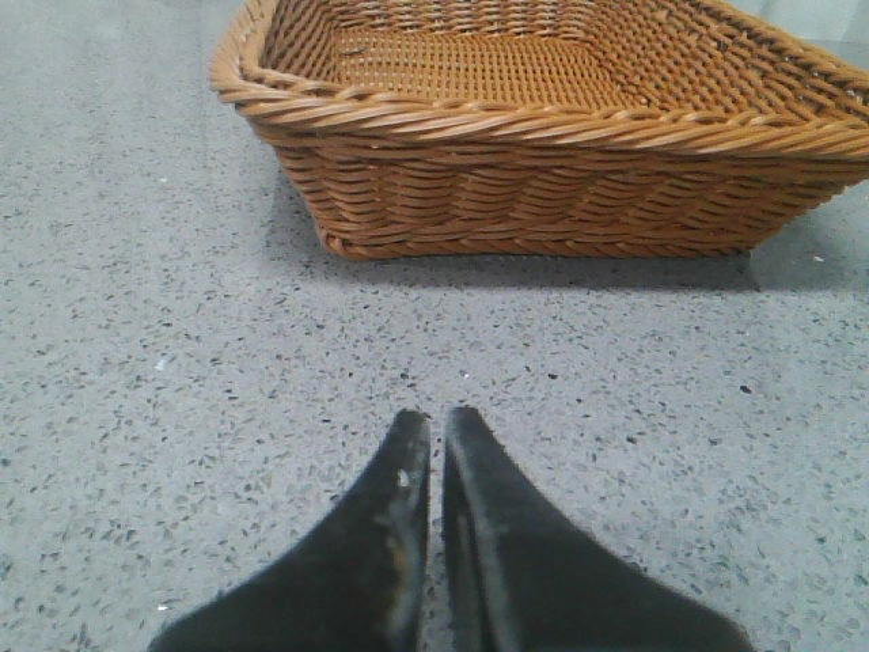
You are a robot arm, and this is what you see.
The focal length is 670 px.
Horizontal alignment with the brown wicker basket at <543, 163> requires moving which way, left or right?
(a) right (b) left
a
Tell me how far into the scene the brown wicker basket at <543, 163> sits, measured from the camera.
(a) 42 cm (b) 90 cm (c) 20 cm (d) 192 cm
c
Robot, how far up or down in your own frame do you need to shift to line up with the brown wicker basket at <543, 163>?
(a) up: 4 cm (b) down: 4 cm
a
